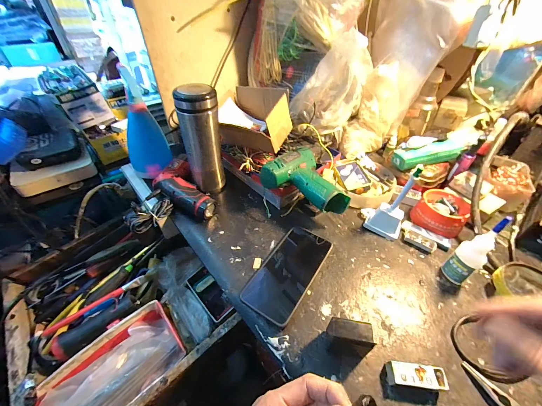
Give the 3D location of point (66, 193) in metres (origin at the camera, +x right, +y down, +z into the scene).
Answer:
(-0.437, -0.020, 0.528)

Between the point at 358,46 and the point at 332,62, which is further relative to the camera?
the point at 332,62

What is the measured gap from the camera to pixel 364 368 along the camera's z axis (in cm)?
29.5

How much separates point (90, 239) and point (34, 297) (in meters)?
0.140

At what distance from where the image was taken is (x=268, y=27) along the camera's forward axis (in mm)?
553

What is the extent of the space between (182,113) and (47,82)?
0.380 metres

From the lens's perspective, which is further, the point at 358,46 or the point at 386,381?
the point at 358,46

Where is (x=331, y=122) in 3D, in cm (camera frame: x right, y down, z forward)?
(13.4, -17.9, 54.8)

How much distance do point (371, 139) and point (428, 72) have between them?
0.163m

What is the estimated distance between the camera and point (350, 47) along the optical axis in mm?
467

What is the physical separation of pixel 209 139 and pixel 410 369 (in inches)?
17.20

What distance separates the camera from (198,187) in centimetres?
50.7

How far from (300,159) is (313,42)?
0.285 metres

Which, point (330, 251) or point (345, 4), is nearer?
point (330, 251)

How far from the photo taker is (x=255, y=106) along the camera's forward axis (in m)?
0.539

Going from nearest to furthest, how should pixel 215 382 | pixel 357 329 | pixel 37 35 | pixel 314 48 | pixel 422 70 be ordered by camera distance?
pixel 357 329, pixel 422 70, pixel 314 48, pixel 215 382, pixel 37 35

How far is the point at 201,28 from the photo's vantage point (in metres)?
0.543

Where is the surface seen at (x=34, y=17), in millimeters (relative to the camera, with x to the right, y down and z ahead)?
(-1643, -1291, 1718)

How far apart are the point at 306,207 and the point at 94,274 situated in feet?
1.514

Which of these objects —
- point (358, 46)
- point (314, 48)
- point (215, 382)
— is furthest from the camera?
point (215, 382)

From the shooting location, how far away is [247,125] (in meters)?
0.549

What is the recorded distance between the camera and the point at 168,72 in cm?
52.5

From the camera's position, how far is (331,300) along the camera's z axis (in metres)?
0.352
